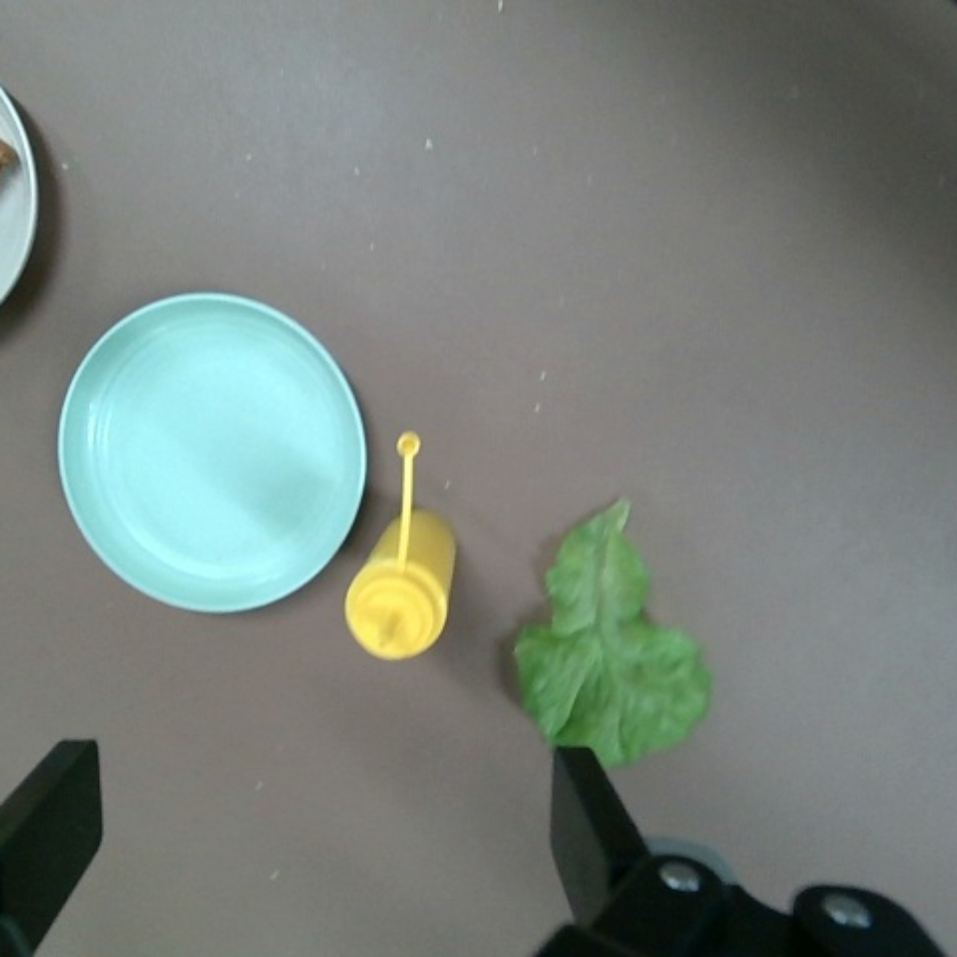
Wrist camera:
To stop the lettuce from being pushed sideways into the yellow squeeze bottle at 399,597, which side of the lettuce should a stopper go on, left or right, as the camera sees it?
left

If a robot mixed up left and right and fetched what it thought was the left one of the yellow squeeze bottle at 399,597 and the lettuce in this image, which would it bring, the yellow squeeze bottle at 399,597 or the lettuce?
the lettuce

